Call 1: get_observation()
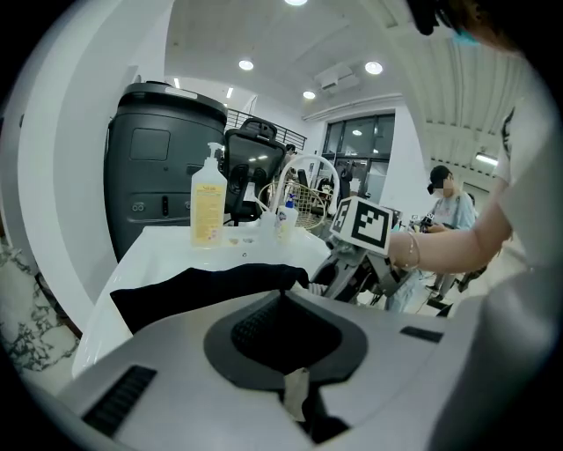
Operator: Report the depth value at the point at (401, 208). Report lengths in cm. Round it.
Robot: 294 cm
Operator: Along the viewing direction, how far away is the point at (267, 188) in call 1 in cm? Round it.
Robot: 111 cm
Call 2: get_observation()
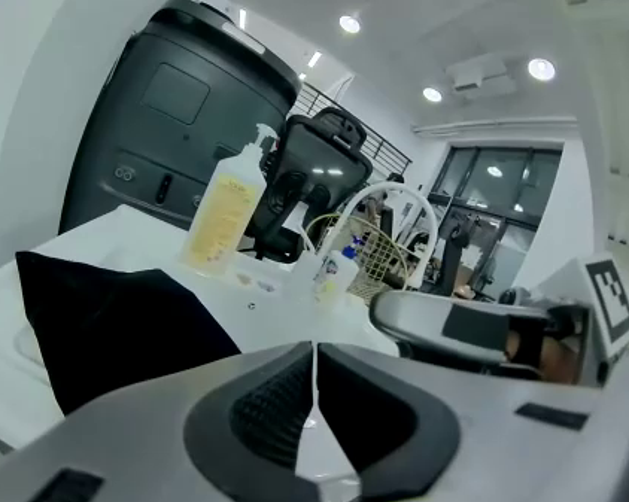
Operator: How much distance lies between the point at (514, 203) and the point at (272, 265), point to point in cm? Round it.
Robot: 556 cm
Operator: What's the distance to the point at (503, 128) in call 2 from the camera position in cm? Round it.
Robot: 386 cm
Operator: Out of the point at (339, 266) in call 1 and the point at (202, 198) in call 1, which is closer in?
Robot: The point at (339, 266) in call 1
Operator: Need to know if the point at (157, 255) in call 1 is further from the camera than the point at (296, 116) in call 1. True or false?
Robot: False
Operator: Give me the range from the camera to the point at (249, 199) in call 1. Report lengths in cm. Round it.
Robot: 107 cm
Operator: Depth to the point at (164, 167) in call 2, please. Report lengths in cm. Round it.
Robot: 52 cm
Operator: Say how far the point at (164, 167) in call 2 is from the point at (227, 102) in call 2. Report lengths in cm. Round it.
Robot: 25 cm
